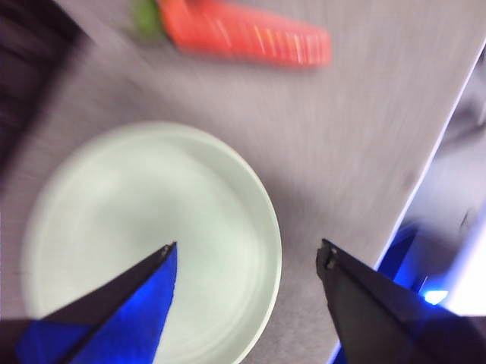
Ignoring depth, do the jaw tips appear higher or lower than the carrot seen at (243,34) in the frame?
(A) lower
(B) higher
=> A
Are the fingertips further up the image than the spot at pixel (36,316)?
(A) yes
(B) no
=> A
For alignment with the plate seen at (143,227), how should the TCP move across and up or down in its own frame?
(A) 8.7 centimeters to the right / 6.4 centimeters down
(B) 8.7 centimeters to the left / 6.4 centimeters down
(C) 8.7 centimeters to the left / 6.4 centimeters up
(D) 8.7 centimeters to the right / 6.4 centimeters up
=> B
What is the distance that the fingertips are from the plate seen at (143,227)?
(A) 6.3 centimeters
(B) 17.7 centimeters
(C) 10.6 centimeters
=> B
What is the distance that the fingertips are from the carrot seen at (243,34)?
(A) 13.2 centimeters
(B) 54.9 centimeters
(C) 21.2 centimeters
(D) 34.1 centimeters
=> C
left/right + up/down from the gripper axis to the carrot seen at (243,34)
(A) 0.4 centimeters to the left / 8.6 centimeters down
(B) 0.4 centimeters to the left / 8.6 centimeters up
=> B
